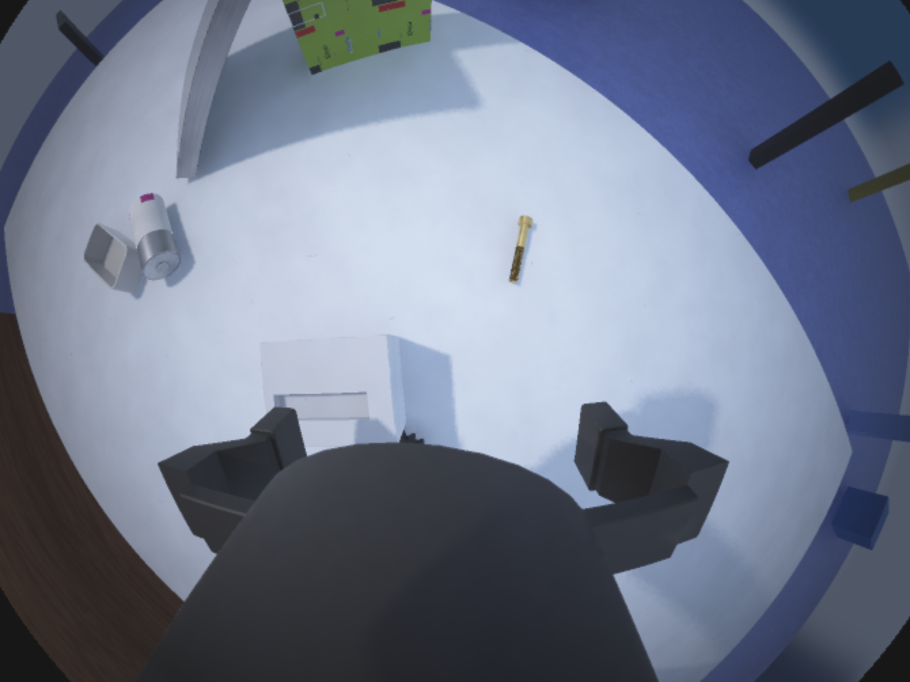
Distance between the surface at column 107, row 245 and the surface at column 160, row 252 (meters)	0.12
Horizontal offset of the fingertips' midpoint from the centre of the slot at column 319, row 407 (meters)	0.06
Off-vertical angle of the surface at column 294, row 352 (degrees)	90
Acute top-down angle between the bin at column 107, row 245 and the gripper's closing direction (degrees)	26
